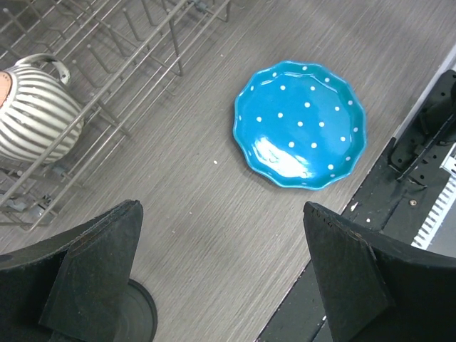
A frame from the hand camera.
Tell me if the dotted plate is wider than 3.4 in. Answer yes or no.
Yes
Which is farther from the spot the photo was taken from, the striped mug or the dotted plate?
The dotted plate
